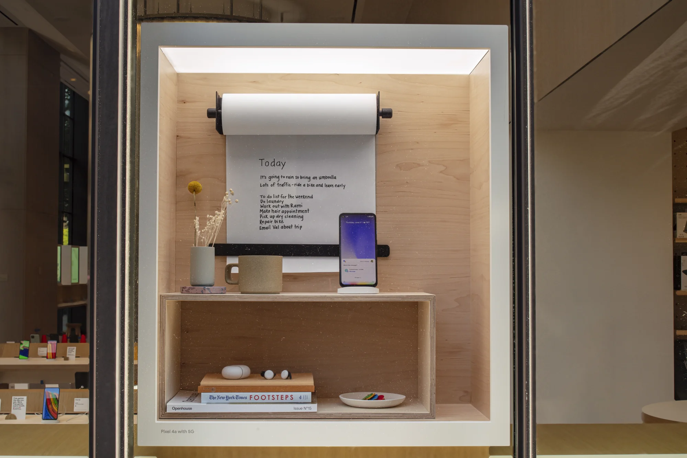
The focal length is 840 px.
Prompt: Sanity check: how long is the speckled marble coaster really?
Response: 0.1 m.

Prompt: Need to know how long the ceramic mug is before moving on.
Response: 0.1 m.

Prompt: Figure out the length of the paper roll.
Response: 0.3 m.

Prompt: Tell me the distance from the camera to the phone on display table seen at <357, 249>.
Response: 1.8 m.

